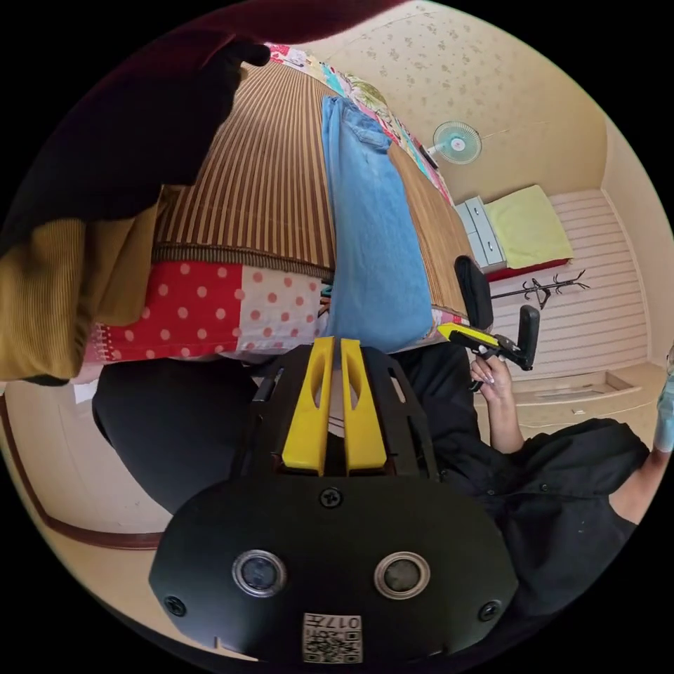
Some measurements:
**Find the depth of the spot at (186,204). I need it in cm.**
12.9 centimetres

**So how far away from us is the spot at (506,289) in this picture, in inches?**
84.2 inches

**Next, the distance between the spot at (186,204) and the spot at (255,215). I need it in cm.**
7.8 centimetres

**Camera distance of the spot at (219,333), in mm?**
179 millimetres

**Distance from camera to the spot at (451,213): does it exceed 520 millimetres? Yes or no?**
Yes

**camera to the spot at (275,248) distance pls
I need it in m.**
0.196 metres

